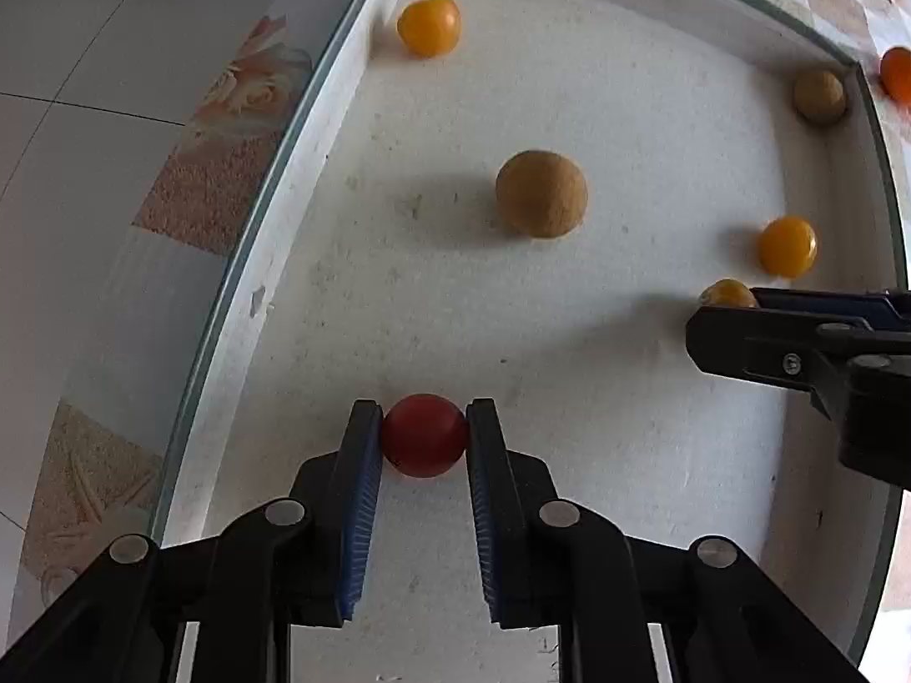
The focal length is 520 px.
In the real world, how wide is the red cherry tomato at [424, 434], in millimeters? No need to be exact. -> 20
Quick check: how far is the red cherry tomato at [424, 434] from the white tray at [378, 279], in millimeters? No need to be exact. -> 48
Quick one: the red cherry tomato at [424, 434] or the white tray at [378, 279], which is farther out from the camera? -> white tray
